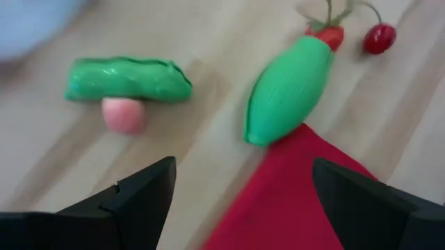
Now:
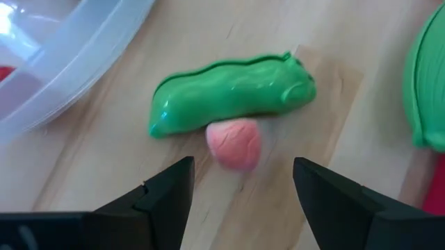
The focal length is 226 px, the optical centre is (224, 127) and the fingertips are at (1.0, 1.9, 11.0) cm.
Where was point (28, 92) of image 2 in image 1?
out of view
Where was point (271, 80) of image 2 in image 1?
[154, 77]
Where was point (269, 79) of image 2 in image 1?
[153, 76]
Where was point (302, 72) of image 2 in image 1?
[178, 76]
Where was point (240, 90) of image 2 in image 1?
[130, 79]
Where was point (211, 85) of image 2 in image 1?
[111, 71]
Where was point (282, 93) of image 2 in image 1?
[157, 87]
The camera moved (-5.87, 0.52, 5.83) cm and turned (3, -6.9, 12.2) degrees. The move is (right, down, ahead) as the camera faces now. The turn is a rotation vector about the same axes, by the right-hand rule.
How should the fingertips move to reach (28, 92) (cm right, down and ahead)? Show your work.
Same point in image 1: out of view, so can't triangulate
Depth by eye ≈ 9.3 cm
Right of the camera = (x − centre x) × depth / focal length = (28 − 224) × 9.3 / 226 = -8.1 cm
Down from the camera = (y − centre y) × depth / focal length = (92 − 127) × 9.3 / 226 = -1.4 cm
Offset = (right, down, depth) − fingertips = (-8.1, -1.4, 9.3) − (1.0, 1.9, 11.0) = (-9.1, -3.3, -1.7) cm
Is that point where the fingertips would close? no
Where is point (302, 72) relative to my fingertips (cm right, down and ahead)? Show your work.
Same point in image 1: (178, 76)
Lens distortion: small
Without the rotation = (178, 76) rotated by (-3, 6.9, -12.2) degrees = (198, 97)
Parallax in x = 198 − 302 = -104 px
Pixels from centre = 198 − 224 = -26 px
Depth = (focal length × move right − pixels from centre × move ahead) / parallax = (226 × (-5.87) − (-26) × 5.83) / (-104) = (-1326.62 − (-151.58)) / (-104) = -1175.04 / (-104) = 11.3 cm
Right of the camera = (x − centre x) × depth / focal length = (302 − 224) × 11.3 / 226 = 3.9 cm
Down from the camera = (y − centre y) × depth / focal length = (72 − 127) × 11.3 / 226 = -2.8 cm
Offset = (right, down, depth) − fingertips = (3.9, -2.8, 11.3) − (1.0, 1.9, 11.0) = (2.9, -4.7, 0.3) cm
Is that point where the fingertips would close? no
